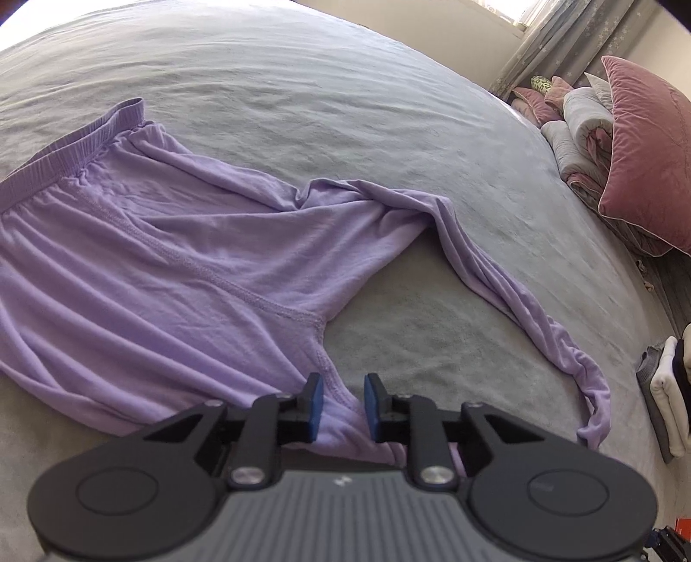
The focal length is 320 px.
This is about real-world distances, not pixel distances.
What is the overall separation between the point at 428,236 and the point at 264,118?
0.208 m

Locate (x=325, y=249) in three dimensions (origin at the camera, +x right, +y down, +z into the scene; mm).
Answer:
(-12, -37, 216)

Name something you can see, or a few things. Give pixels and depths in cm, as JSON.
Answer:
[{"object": "grey bed", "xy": [345, 108], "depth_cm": 37.5}]

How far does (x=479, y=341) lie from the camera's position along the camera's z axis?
0.238 meters

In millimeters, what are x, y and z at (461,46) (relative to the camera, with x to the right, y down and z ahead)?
(812, -1766, 1569)

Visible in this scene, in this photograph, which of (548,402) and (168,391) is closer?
(168,391)

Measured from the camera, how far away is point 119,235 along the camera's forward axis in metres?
0.160

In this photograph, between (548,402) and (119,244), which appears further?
(548,402)

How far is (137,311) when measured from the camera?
15.0 centimetres

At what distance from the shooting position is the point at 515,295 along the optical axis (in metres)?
0.265

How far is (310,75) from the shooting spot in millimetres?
405

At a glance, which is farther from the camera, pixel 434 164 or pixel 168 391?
pixel 434 164

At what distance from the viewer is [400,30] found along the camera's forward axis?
1.608 meters

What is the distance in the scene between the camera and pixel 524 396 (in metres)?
0.226

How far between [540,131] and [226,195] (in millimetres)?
1437

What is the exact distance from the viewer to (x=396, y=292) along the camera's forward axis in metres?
0.228

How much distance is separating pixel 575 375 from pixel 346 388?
25.4 cm

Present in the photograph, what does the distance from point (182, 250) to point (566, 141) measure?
113.1 cm
